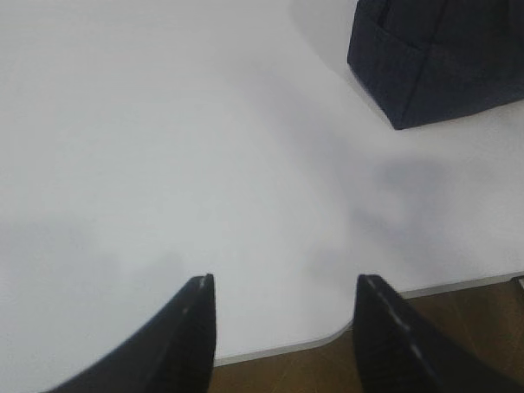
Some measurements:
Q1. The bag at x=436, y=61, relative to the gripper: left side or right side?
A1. Easy: right.

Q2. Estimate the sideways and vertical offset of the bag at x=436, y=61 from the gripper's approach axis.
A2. It's 5.6 inches to the right and 1.9 inches up in the gripper's frame.

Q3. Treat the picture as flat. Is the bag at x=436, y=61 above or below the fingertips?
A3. In the picture, the bag at x=436, y=61 is above the fingertips.

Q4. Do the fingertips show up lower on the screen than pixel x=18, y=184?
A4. Yes.

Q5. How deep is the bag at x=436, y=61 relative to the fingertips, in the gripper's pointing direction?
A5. Approx. 12.6 inches.

